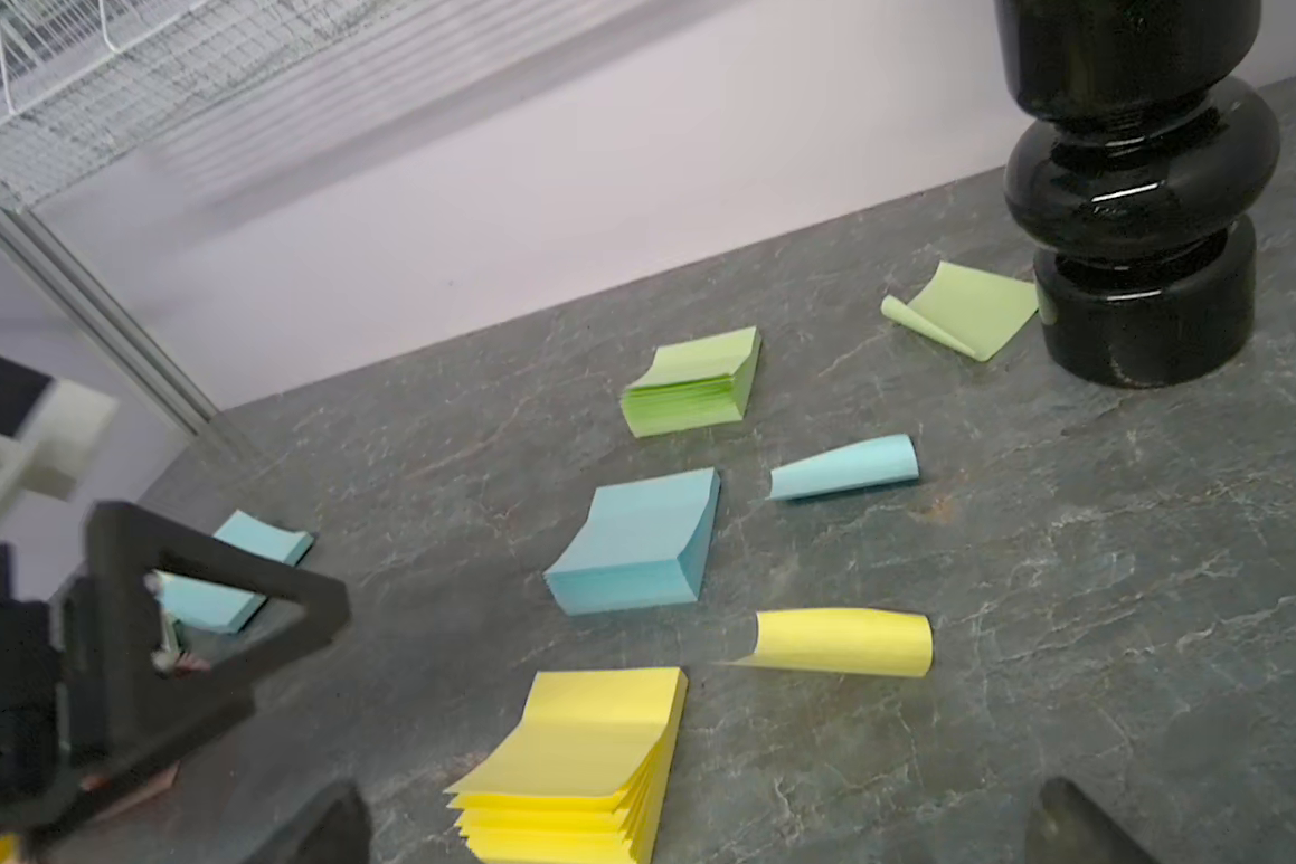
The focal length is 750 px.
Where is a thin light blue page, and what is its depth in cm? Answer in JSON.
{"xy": [881, 459], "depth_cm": 37.7}
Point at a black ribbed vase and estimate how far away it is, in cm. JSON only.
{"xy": [1150, 152], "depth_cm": 29.8}
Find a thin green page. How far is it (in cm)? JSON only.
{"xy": [971, 311], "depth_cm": 44.0}
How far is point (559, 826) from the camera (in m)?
0.280
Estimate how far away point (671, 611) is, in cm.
36.9
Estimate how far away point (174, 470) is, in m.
0.776
